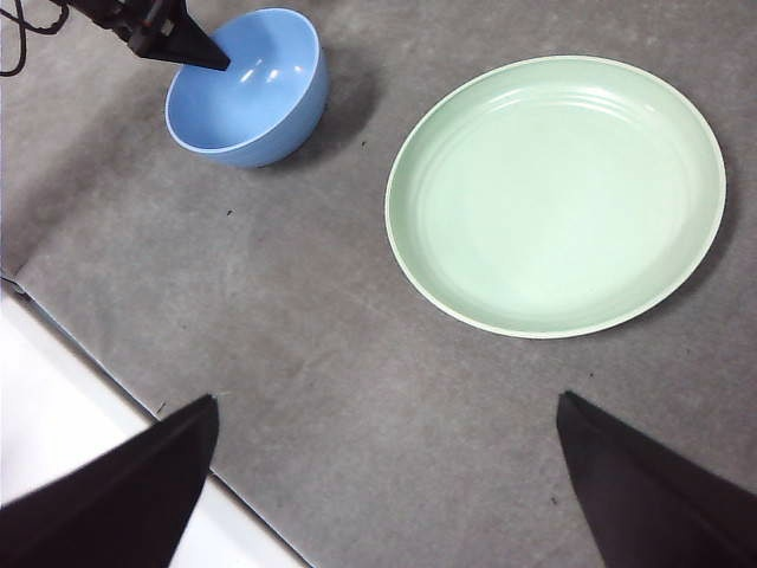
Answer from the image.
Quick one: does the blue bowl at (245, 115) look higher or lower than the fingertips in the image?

higher

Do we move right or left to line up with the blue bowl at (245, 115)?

left

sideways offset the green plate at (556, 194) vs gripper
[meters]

0.109 meters to the right

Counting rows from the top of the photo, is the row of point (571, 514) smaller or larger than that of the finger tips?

larger

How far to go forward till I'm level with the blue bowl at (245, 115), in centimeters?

about 37.2 centimeters

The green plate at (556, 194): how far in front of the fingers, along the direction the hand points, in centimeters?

about 24.0 centimeters

